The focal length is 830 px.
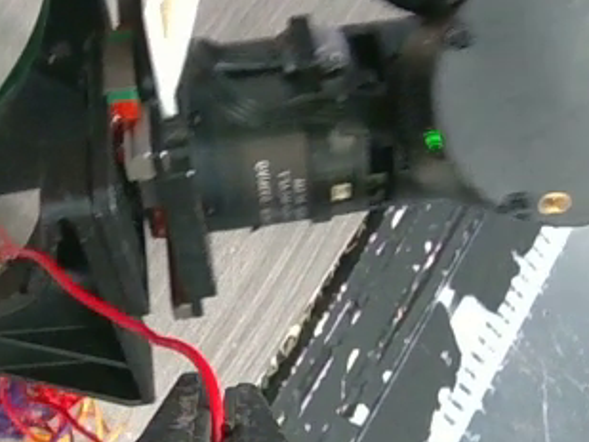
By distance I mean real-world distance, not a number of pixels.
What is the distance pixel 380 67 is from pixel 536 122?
74mm

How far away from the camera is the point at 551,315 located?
1.875 feet

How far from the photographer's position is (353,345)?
496 millimetres

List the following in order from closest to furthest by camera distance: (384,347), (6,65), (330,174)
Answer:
(330,174), (6,65), (384,347)

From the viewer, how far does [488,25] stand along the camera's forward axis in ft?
0.543

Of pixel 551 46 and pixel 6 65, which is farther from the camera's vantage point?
pixel 6 65

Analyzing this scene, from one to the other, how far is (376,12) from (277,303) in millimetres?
191

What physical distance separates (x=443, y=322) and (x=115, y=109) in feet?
1.196

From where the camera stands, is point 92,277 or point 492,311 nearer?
point 92,277

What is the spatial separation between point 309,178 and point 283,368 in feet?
0.853

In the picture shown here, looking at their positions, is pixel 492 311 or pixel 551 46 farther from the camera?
pixel 492 311

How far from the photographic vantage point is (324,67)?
235mm

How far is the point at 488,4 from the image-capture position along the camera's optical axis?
0.165 m

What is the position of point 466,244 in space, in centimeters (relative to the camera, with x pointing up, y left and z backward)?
(-1.6, -10.8, -54.0)

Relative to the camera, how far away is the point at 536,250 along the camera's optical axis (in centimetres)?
56.9

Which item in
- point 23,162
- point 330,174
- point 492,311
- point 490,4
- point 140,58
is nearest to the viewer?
point 490,4

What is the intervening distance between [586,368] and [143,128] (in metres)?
0.466

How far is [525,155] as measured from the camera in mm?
170

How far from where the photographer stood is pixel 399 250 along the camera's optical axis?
518 mm

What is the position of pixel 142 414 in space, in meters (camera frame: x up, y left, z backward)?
(-0.103, 0.082, -0.428)

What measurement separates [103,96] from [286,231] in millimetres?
283

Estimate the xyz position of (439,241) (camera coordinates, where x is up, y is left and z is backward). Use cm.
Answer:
(-1.4, -9.0, -53.4)

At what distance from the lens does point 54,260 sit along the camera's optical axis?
0.666 feet
